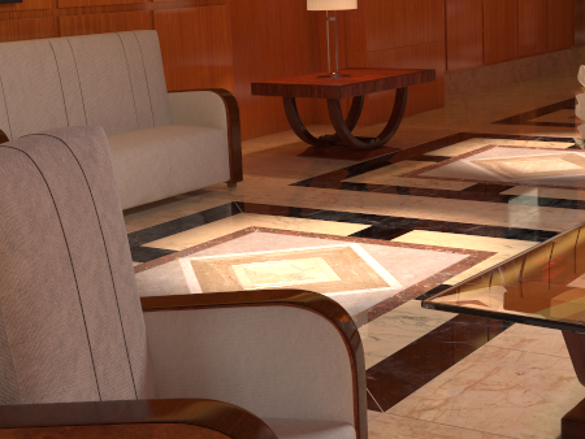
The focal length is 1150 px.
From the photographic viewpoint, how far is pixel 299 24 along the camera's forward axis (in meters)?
9.19

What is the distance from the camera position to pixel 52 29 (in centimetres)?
655

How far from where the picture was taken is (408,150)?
794 cm

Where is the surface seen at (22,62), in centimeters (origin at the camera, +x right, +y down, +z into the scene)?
(-138, -81, 597)

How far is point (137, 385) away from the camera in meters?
2.24

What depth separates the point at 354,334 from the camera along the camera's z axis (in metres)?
2.36

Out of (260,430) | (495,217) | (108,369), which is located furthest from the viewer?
(495,217)

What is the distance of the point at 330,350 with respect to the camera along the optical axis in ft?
7.57

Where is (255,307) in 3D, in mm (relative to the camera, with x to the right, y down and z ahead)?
(-73, 175, 2336)

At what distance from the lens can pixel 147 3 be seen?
7.19 m

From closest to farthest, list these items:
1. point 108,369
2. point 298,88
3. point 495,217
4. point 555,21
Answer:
1. point 108,369
2. point 495,217
3. point 298,88
4. point 555,21

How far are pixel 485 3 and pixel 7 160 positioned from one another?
9675 mm

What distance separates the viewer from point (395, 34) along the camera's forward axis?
942cm

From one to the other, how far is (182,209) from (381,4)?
363 cm

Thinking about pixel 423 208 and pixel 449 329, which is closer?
pixel 449 329

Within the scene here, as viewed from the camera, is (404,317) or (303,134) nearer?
(404,317)

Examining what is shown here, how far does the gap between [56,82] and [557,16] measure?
7.90 metres

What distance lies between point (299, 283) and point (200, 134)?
2.03 metres

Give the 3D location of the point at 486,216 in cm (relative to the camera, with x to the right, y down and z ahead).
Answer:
(98, -2, 575)

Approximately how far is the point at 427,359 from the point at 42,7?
3.68 meters

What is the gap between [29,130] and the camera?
5981 mm

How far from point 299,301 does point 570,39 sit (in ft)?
37.3

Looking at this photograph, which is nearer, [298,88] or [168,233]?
[168,233]
